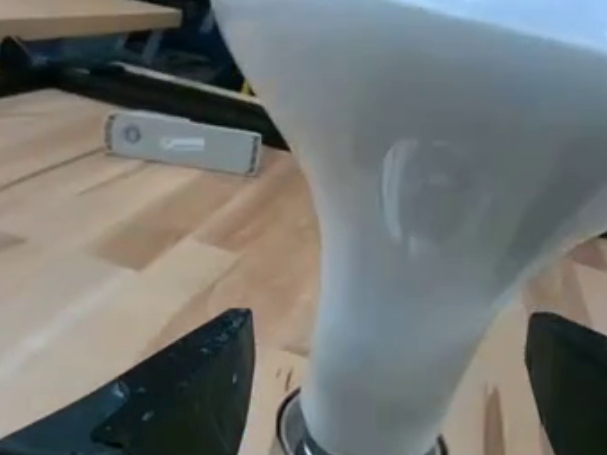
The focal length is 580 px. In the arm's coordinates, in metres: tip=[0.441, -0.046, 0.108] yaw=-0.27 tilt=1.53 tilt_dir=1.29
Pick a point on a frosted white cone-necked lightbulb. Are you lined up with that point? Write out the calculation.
Frosted white cone-necked lightbulb: at (591, 24)
Spot straight below the gripper: (367, 370)
Gap right in the image ≈ 0.007 m
Gap up in the image ≈ -0.026 m (as if seen from straight overhead; perspective puts the point's pixel above the landing spot)
Image right, in the arm's axes = (cos(yaw), sin(yaw)) = (cos(-0.27), sin(-0.27)) = (0.964, -0.267)
Image up, in the arm's axes = (-sin(yaw), cos(yaw)) = (0.267, 0.964)
Move = gap right * image right + gap up * image up = 0.007 * (0.964, -0.267) + (-0.026) * (0.267, 0.964) = (0.000, -0.027) m
Goal = tip + move = (0.441, -0.046) + (0.000, -0.027) = (0.441, -0.073) m
Distance to move = sqrt(0.000^2 + (-0.027)^2) = 0.027 m
Lined up (within 0.02 m)? 0.027 >= 0.02, so no
